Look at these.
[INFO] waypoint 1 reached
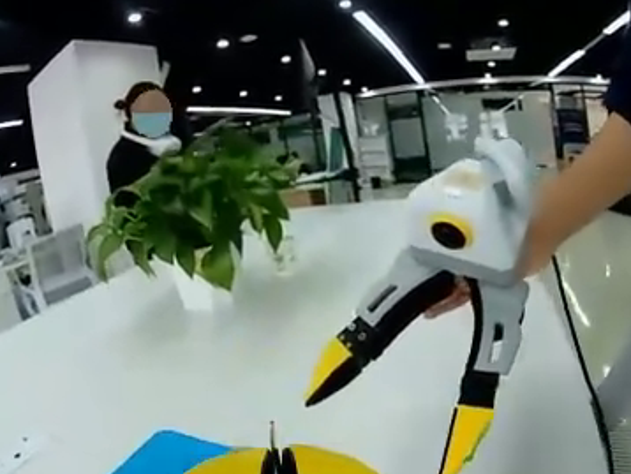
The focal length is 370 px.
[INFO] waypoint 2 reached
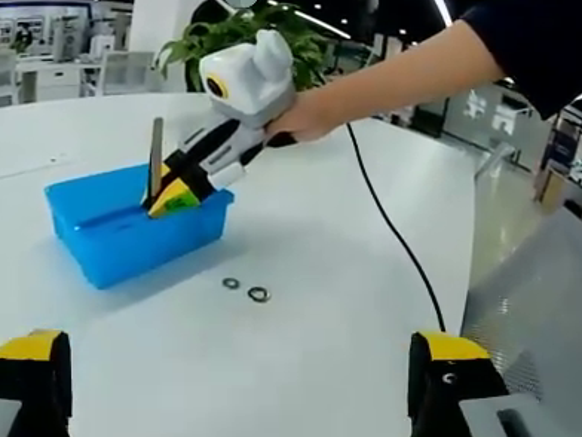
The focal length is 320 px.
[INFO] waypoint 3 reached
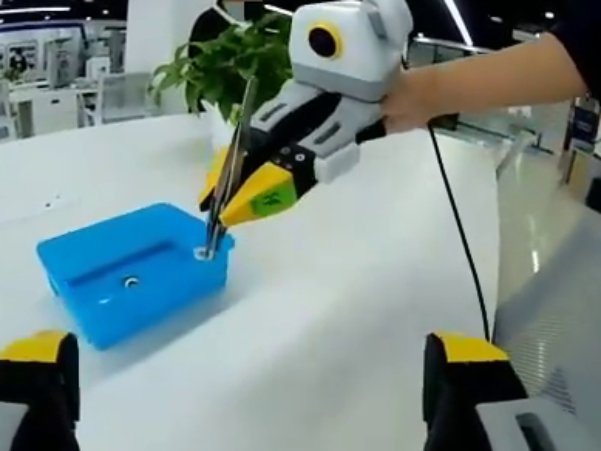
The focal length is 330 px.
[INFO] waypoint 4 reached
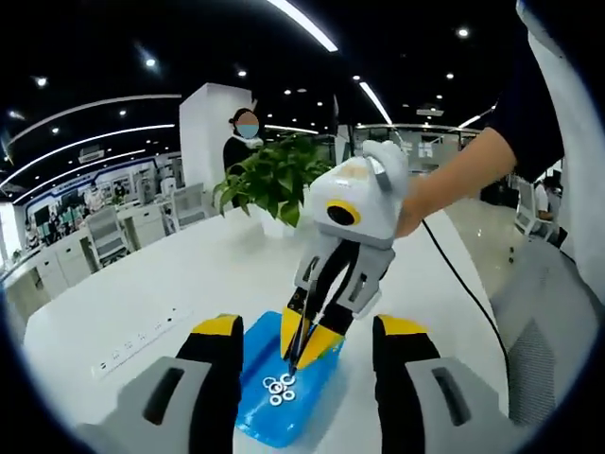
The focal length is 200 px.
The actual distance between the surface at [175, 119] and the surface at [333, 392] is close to 5.3 m.
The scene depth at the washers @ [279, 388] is 0.2 m.
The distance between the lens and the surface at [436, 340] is 0.2 m.
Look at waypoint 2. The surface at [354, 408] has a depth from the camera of 0.2 m.
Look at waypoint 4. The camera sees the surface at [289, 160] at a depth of 0.6 m.
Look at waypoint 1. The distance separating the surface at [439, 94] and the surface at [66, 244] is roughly 5.4 m.
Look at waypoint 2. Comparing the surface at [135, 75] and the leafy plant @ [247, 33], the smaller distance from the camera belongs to the leafy plant @ [247, 33].
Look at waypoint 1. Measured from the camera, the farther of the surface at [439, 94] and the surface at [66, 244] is the surface at [439, 94].
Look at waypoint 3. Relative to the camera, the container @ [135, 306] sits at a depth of 0.2 m.
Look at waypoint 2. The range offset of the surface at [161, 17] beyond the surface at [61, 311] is 2.4 m.
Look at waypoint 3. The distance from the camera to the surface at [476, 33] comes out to 4.3 m.
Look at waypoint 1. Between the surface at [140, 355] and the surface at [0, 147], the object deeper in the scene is the surface at [0, 147].
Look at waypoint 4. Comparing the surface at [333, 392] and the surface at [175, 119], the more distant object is the surface at [175, 119].
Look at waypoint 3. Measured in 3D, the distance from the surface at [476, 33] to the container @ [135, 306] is 6.1 m.
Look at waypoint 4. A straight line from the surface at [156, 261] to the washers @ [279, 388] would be 0.6 m long.
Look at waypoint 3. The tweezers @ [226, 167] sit 0.2 m from the camera.
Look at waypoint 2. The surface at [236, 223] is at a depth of 0.4 m.
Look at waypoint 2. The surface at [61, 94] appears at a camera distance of 1.9 m.
